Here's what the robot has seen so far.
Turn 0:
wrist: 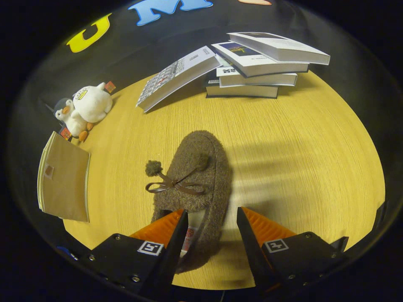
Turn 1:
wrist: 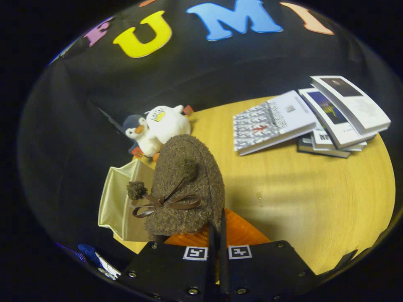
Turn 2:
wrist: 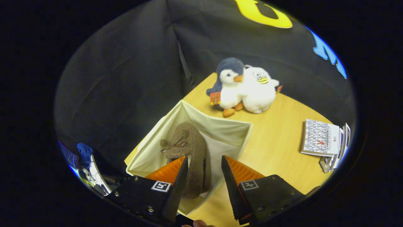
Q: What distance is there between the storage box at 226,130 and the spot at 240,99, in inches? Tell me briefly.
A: Somewhere around 7.5 inches.
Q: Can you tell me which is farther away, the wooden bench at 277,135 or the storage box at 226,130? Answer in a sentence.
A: I'd go with the wooden bench.
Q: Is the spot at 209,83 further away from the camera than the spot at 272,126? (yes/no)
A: yes
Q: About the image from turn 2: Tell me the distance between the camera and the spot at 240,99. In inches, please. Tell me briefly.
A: Looks like 14.3 inches.
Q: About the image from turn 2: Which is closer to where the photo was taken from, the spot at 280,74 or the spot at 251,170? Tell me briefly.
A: the spot at 251,170
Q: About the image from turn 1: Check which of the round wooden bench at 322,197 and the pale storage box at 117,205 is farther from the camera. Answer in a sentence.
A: The pale storage box sits farther back.
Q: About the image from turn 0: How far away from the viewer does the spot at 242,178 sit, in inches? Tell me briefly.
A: About 8.1 inches.
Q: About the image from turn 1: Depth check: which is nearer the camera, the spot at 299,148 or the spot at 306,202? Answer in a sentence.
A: The spot at 306,202 sits closer.
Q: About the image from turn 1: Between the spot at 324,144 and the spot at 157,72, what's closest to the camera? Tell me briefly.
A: The spot at 324,144, I think.
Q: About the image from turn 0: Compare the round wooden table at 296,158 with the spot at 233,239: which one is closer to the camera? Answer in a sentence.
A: The spot at 233,239 is nearer.
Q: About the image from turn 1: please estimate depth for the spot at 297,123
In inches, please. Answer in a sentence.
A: It's about 10.8 inches away.
